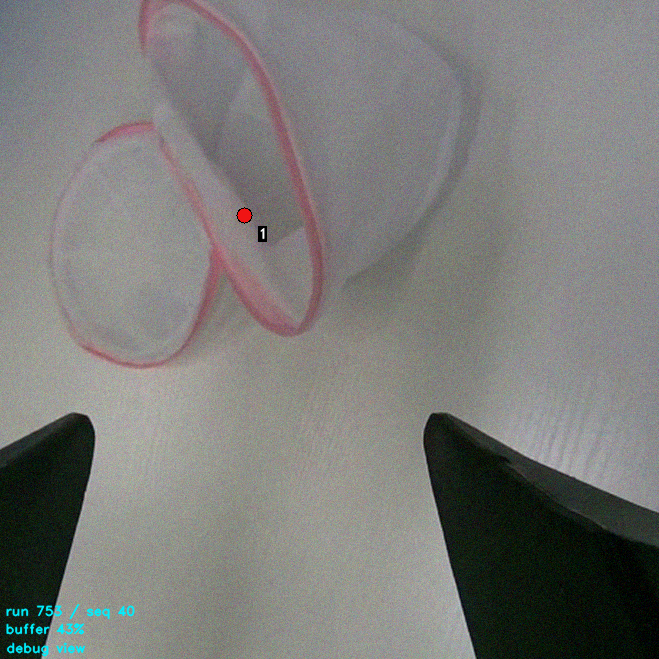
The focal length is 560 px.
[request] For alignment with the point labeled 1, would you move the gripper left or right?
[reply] Going by the photo, left.
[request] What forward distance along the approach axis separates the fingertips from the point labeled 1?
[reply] Around 6.8 in forward.
